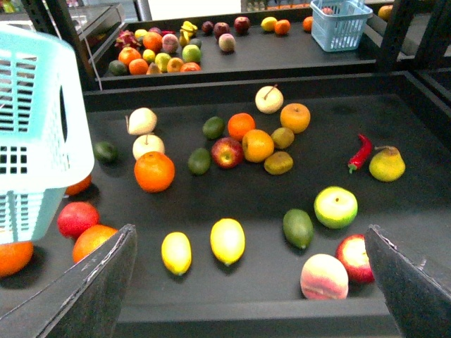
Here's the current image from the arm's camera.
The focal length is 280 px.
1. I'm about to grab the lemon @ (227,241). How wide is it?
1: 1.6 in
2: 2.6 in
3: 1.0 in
2
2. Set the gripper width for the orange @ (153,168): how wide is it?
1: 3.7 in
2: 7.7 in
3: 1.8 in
1
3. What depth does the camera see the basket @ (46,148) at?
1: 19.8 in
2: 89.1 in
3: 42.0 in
1
